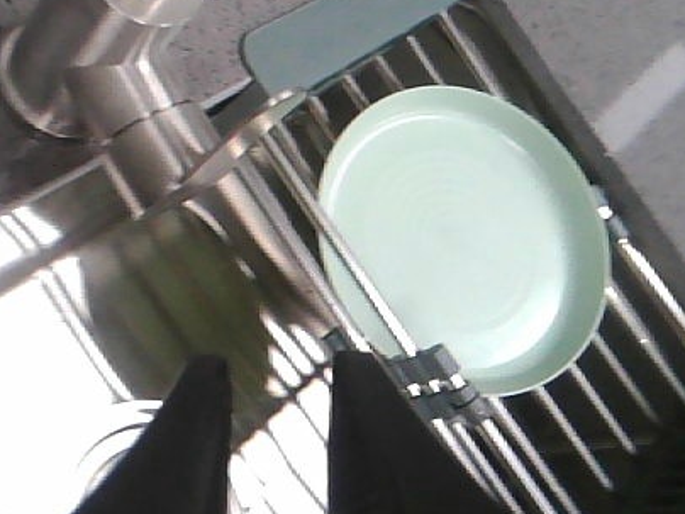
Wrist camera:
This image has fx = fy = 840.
### From this vantage point, how far off is the spot at pixel x=448, y=150, in m?
approx. 0.50 metres

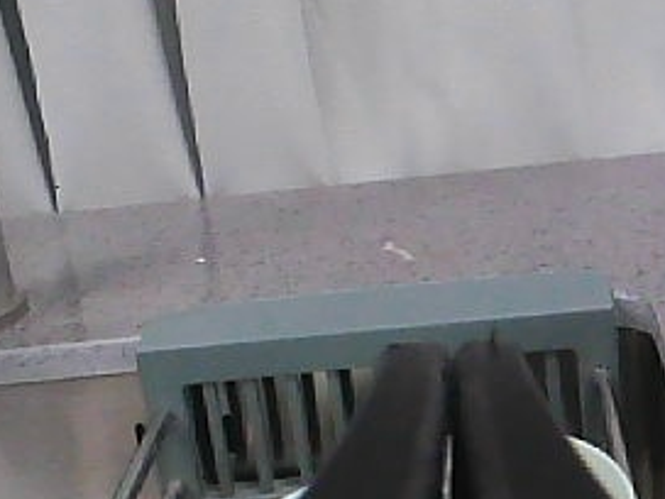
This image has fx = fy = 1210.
### From this vantage point, how far off is the spot at pixel x=636, y=150, in m?
approx. 0.63 metres

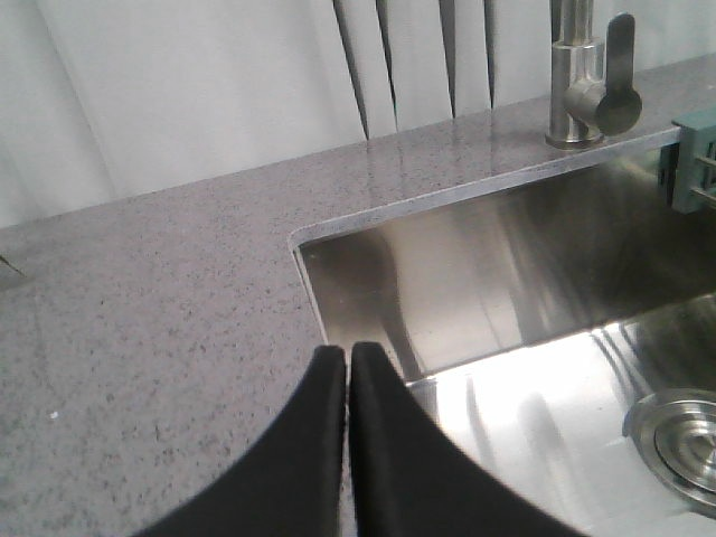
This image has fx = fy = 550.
### From this vantage point, how far off is the spot at pixel x=49, y=290, in m?
approx. 0.44 metres

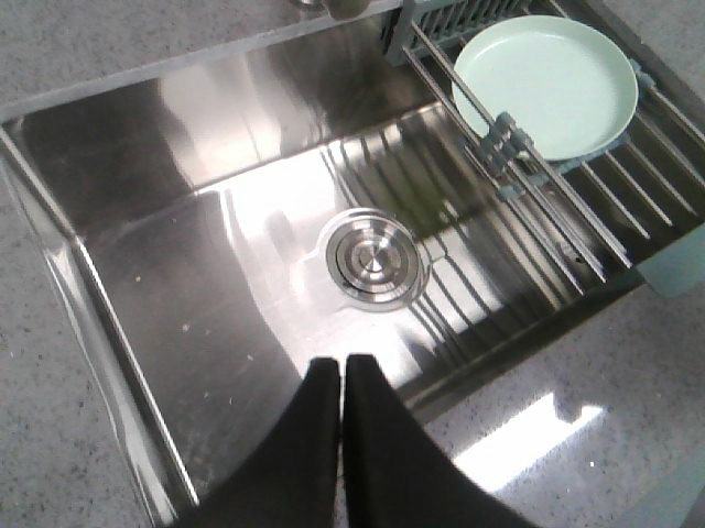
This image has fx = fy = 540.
### From this vantage point, how far off is the spot at pixel x=38, y=380, in m?
approx. 0.32 metres

